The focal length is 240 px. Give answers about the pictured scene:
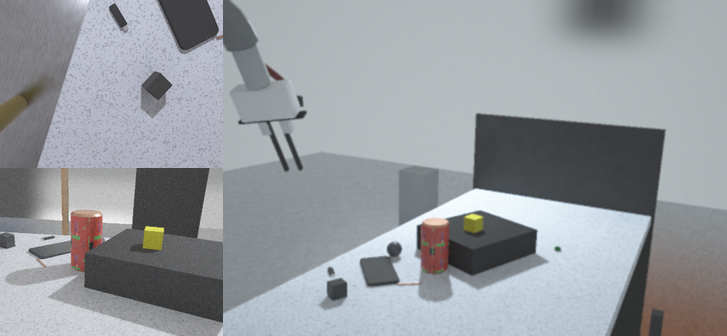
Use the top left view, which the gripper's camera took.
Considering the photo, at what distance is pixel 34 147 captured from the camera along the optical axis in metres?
1.277

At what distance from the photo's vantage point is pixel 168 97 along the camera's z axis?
40.4 centimetres

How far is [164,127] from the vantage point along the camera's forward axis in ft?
1.348

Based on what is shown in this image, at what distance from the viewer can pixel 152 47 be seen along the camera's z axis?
38.8 cm

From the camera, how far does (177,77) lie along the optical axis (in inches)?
15.76

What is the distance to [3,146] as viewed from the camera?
4.134ft

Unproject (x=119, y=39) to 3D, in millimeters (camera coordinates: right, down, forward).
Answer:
(13, -73, 381)

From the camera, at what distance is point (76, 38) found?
121.6cm

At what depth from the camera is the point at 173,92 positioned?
404 mm

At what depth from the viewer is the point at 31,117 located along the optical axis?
4.111ft
